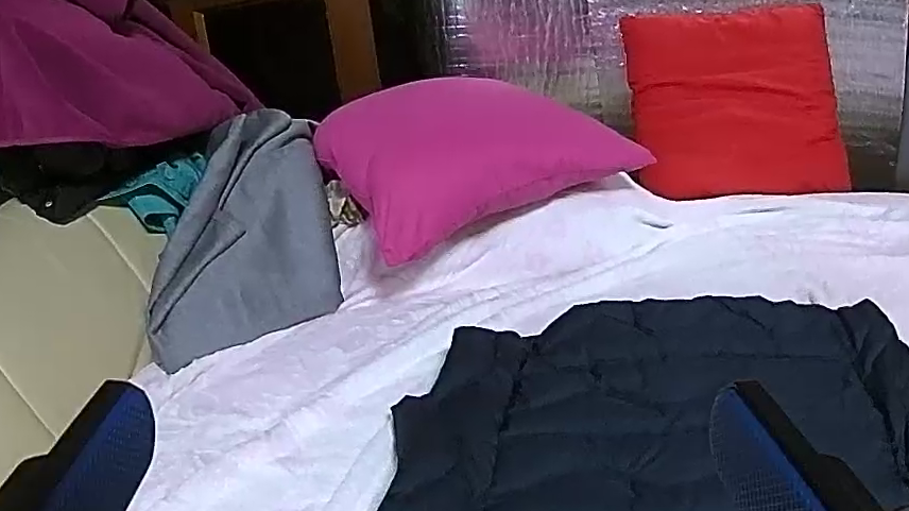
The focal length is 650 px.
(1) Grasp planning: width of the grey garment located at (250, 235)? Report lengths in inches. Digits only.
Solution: 9.4
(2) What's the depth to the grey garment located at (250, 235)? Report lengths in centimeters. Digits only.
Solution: 84.4
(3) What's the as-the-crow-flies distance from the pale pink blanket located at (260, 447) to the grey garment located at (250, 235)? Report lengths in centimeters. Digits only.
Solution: 33.7
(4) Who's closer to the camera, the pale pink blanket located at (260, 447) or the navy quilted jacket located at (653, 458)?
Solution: navy quilted jacket
